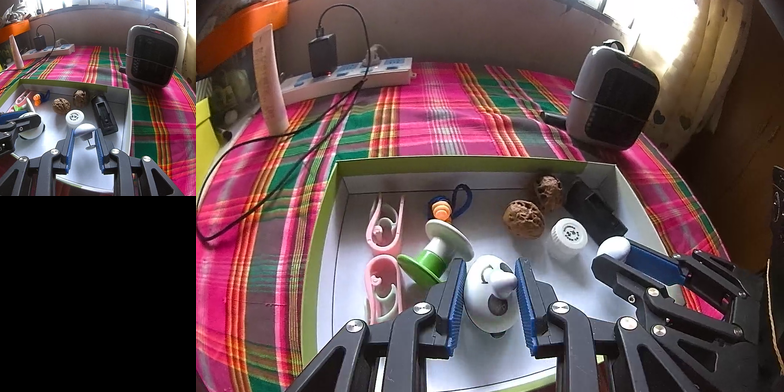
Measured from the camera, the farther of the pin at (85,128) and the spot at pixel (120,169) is the pin at (85,128).
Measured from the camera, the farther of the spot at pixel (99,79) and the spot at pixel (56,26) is the spot at pixel (56,26).
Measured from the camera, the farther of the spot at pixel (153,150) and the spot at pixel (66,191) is the spot at pixel (153,150).
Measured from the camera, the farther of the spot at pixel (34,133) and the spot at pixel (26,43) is the spot at pixel (26,43).
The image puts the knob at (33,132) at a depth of 12.2 cm.
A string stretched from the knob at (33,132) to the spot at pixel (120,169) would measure 12.6 cm.
